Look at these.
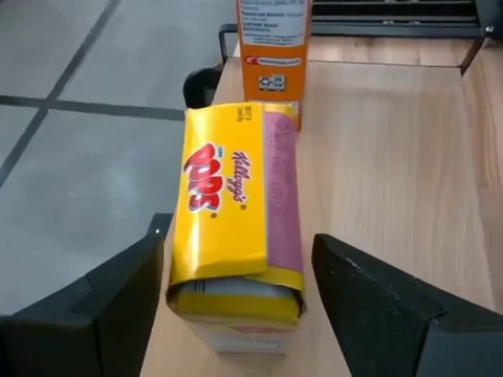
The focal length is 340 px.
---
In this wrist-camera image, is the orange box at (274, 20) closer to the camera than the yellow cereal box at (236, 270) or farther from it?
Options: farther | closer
farther
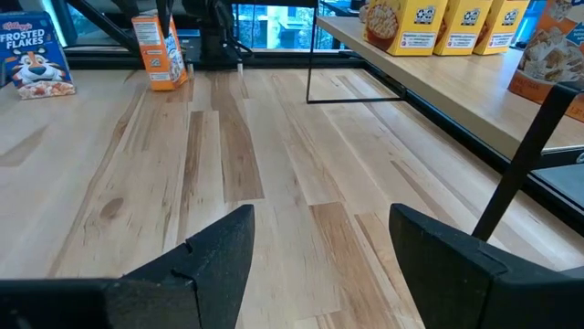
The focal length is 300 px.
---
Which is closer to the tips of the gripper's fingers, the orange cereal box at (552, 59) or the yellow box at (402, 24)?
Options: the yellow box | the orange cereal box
the orange cereal box
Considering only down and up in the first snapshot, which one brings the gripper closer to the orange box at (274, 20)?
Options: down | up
up
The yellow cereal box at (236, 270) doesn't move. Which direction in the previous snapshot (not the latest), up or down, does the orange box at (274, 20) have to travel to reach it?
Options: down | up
down
